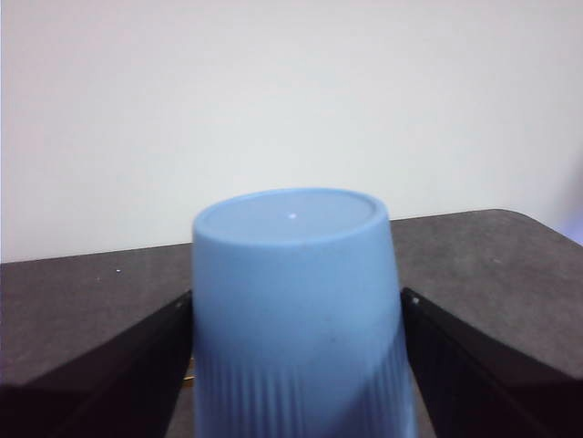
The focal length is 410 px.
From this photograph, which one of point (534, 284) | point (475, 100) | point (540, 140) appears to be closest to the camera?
point (534, 284)

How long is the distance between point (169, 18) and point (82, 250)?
13.93 inches

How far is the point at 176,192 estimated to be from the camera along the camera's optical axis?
62.4 centimetres

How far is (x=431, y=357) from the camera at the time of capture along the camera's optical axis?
108mm

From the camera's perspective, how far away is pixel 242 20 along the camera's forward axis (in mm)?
555

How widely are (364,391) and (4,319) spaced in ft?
1.77

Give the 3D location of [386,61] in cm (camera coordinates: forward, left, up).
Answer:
(63.3, -13.4, 24.1)

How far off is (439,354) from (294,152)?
0.57 meters

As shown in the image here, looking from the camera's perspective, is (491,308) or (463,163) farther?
(463,163)

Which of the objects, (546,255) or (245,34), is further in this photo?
(546,255)

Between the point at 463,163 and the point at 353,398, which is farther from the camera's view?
the point at 463,163

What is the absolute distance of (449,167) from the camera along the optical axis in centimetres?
75.6

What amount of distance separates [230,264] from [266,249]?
0.01 meters

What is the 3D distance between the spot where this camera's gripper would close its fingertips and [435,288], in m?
0.52

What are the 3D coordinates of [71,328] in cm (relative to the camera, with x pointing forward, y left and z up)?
(48.8, 26.6, -12.8)

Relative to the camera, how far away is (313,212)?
0.12 m

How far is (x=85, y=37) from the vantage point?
1.678 feet

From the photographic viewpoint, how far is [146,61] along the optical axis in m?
0.54

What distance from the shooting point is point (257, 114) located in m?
0.61

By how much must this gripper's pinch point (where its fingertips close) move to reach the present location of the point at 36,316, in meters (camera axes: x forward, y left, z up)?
(0.371, 0.317, -0.090)

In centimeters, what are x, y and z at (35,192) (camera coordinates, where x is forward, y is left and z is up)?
(56.5, 35.7, 3.7)

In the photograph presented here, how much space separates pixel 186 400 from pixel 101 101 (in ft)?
1.27

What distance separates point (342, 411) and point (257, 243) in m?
0.05

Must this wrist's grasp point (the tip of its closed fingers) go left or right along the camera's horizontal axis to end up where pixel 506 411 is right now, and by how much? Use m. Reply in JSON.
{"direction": "right", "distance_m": 0.039}

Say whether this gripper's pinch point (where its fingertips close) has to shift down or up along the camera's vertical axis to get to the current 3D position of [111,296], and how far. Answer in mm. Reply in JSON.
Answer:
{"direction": "down", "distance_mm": 74}

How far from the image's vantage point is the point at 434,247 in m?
0.72

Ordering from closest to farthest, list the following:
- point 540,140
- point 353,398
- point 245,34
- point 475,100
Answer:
point 353,398
point 245,34
point 475,100
point 540,140
